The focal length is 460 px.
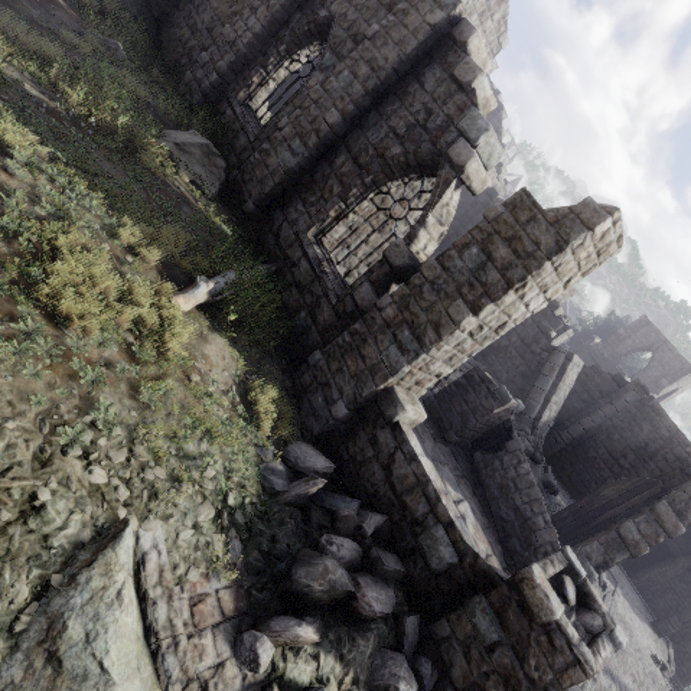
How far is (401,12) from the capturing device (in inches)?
371

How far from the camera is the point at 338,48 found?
35.3ft

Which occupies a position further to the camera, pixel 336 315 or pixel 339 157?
pixel 339 157

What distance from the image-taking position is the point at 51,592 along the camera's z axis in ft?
12.7

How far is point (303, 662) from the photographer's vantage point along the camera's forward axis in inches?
198

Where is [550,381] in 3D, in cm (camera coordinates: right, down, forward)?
(900, 160, 1935)

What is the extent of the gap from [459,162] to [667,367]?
118 ft

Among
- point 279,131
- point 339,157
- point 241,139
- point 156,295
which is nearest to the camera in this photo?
point 156,295

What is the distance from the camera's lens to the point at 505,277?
685cm

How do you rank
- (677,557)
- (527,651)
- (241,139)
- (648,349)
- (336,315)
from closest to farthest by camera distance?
(527,651) → (336,315) → (241,139) → (677,557) → (648,349)

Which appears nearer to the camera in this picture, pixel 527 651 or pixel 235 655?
pixel 235 655

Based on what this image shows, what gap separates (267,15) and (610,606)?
22951 millimetres

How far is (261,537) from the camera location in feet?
19.3

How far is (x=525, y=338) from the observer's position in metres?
20.8

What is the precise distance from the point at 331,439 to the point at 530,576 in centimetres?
395

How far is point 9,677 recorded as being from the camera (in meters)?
3.41

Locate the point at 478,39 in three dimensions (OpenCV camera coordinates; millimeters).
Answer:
(2528, -5729, 8648)

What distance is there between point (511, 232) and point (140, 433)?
5761mm

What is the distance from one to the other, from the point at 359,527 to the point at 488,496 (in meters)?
6.03

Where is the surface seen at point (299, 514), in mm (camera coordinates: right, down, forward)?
(-612, 2353, 6424)

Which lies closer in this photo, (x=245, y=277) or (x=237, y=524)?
(x=237, y=524)

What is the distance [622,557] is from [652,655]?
40.2ft

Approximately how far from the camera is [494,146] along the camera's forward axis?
8247 mm
